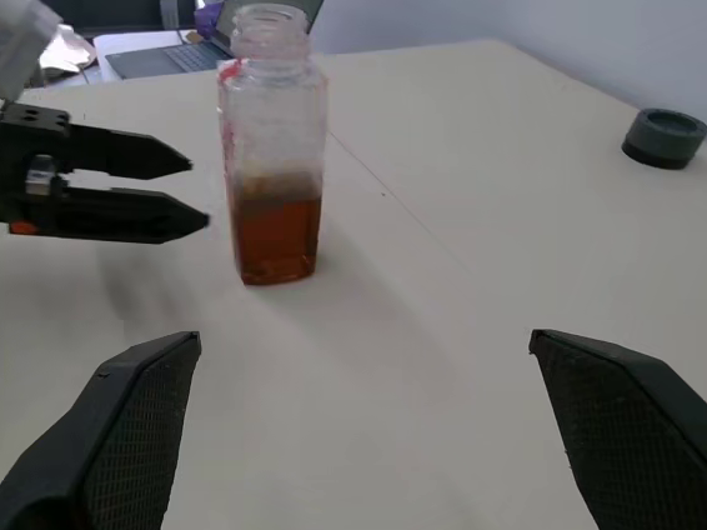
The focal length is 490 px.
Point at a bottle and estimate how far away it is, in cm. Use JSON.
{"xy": [271, 88], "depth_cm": 24.3}
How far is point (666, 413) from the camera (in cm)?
6.6
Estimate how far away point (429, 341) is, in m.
0.298
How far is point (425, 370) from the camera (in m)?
0.282
